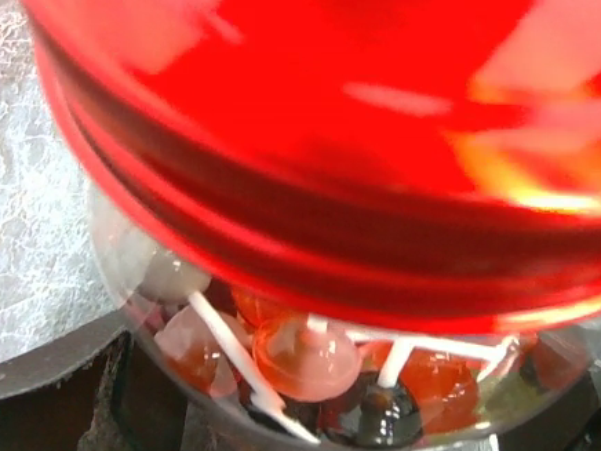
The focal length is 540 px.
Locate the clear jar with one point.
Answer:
[433,435]

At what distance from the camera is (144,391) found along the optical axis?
9.8 centimetres

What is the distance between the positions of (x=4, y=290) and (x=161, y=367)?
0.258 feet

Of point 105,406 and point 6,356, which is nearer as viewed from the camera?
point 105,406

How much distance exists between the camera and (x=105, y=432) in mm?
83

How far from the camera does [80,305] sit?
0.519 feet

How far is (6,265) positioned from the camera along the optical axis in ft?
0.536

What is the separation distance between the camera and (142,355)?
97 mm

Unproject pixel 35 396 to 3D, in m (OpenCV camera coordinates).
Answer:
(-0.032, 0.020, 0.068)

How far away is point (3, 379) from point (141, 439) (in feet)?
0.093

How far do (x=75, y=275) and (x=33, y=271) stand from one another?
12 mm

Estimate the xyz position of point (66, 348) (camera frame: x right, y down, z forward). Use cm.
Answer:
(-3.8, 2.0, 9.3)

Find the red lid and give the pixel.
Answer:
(385, 83)

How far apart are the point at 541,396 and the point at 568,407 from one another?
0.044 ft

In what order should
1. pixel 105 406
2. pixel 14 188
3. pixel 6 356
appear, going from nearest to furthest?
pixel 105 406 < pixel 6 356 < pixel 14 188

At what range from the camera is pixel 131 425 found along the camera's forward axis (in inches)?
3.64

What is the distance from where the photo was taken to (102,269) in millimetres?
163

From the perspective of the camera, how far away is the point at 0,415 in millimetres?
60
